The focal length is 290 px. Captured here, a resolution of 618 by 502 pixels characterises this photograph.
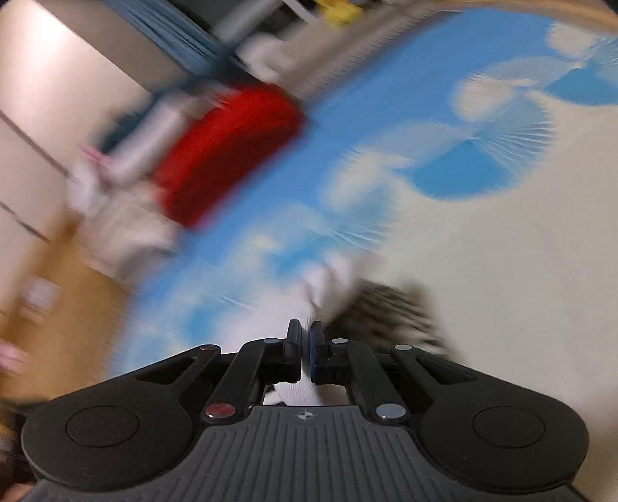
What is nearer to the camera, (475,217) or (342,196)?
(475,217)

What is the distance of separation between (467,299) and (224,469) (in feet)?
0.90

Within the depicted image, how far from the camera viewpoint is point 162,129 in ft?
2.76

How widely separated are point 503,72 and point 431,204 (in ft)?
1.16

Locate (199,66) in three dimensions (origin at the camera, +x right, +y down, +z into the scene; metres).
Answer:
(-0.673, -1.211, 1.422)

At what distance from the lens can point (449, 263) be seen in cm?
29.0

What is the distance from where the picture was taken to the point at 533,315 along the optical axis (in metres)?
0.19

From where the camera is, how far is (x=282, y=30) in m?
1.54

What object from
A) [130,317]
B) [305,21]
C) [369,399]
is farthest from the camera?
[305,21]

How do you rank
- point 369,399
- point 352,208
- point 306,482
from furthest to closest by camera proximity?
point 352,208 → point 369,399 → point 306,482

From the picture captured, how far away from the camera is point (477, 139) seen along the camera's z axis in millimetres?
348

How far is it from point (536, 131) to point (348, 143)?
1.376ft

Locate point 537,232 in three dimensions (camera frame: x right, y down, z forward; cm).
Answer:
(23.6, -2.8, 22.5)

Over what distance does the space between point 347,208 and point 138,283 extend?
44.92 inches

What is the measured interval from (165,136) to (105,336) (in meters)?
0.91

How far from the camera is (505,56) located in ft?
1.24

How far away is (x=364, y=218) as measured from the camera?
0.44 m

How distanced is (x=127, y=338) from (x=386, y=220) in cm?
114.9

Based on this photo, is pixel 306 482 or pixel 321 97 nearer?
pixel 306 482

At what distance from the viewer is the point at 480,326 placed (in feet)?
0.75

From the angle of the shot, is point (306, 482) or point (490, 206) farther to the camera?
point (490, 206)

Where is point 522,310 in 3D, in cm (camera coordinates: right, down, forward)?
(19.4, 4.6, 20.4)

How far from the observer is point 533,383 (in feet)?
0.53
